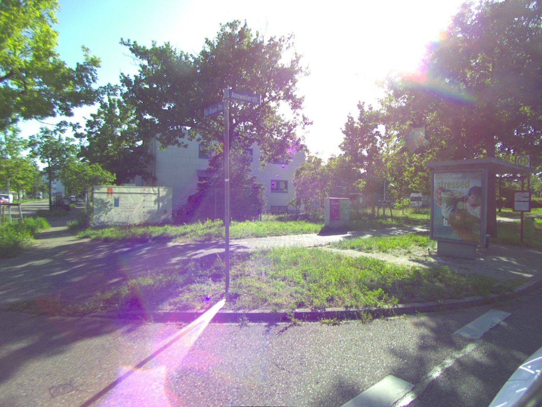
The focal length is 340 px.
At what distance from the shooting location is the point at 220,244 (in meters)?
9.39

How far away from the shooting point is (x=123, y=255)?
768 cm

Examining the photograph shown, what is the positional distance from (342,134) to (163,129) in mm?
20557

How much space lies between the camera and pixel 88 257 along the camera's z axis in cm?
747

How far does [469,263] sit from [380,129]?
72.2ft

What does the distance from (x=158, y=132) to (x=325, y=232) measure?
7.97 m

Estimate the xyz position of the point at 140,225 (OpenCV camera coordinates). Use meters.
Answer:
(-5.21, 0.85, 13.28)

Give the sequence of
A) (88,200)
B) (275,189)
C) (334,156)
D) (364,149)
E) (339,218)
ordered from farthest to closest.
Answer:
(275,189)
(364,149)
(334,156)
(339,218)
(88,200)

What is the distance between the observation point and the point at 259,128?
13656mm

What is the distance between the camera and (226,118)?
15.9 feet

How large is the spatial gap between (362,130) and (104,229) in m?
22.8

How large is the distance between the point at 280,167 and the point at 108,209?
21324mm

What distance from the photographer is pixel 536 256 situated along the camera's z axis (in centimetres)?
937

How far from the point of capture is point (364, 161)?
98.7 feet

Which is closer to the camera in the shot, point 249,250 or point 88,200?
point 249,250

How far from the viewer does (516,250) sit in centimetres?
1037

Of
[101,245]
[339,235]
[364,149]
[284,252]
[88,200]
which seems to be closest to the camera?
[284,252]

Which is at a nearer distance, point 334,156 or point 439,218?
point 439,218

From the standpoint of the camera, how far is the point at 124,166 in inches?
1016

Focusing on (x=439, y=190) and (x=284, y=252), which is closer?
(x=284, y=252)

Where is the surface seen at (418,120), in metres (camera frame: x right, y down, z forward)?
(5.76, -3.13, 13.28)

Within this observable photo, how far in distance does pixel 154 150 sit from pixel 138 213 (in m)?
15.0

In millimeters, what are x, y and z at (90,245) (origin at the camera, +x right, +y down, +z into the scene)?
(-4855, 1071, 8891)
